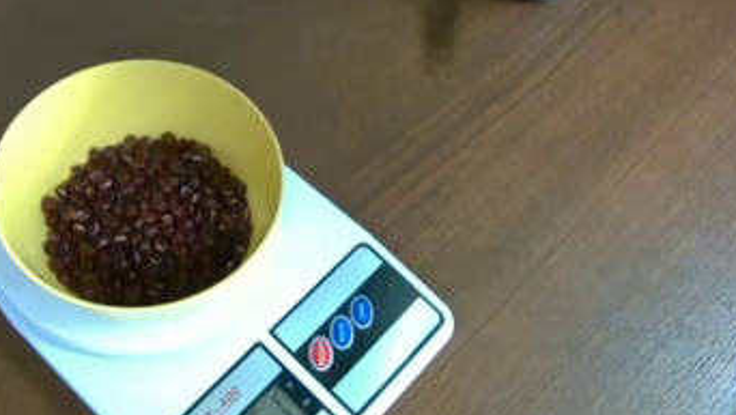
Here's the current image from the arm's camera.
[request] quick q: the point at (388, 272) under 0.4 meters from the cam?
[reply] yes
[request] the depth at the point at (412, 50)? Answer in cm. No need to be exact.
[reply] It's 45 centimeters away.
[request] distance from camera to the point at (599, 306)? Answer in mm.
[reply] That's 380 millimeters.
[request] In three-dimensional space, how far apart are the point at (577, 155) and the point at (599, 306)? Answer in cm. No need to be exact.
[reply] Looks like 9 centimeters.
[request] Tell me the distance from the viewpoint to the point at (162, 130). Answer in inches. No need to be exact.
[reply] That's 13 inches.
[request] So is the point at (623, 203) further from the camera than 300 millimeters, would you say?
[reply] yes
